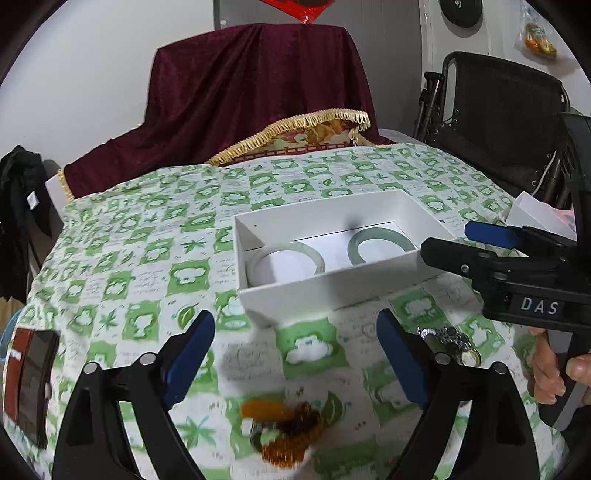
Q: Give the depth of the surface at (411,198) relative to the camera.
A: Roughly 21.5 cm
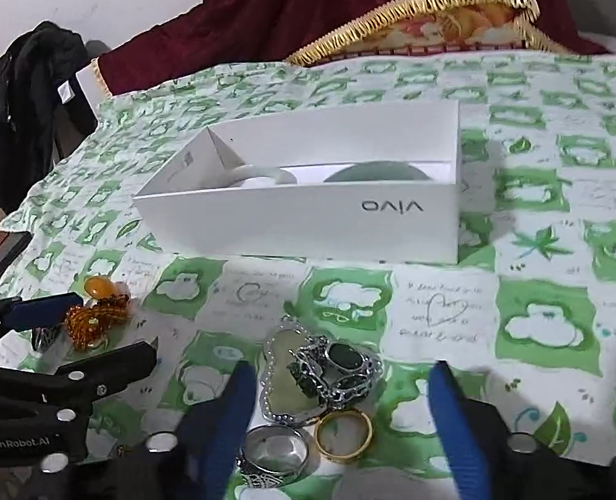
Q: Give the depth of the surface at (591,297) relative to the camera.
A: Roughly 13.0 cm
